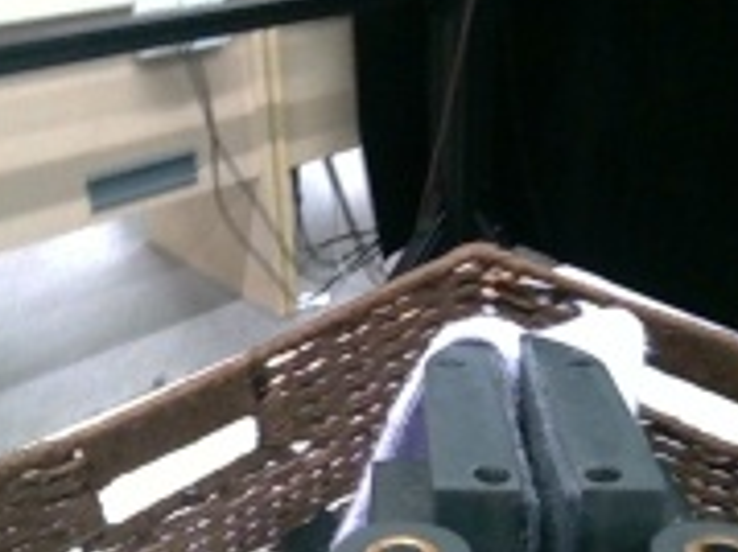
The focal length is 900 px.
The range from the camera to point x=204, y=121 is 1.73 meters.
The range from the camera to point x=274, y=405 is 0.41 meters.
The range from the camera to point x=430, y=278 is 0.46 meters.
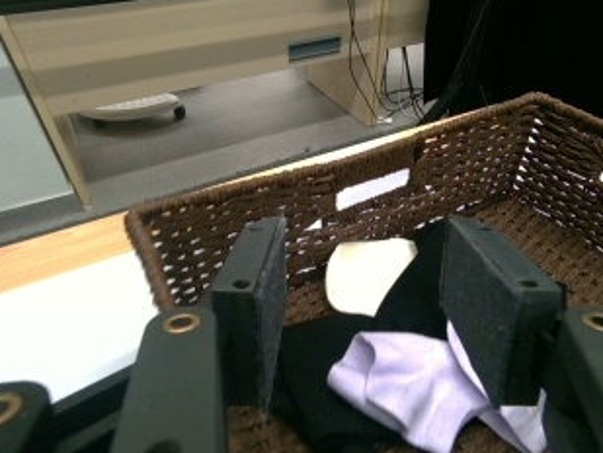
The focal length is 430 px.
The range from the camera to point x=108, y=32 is 1.26 meters.
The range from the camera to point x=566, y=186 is 0.39 meters.
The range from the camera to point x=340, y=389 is 0.27 meters.
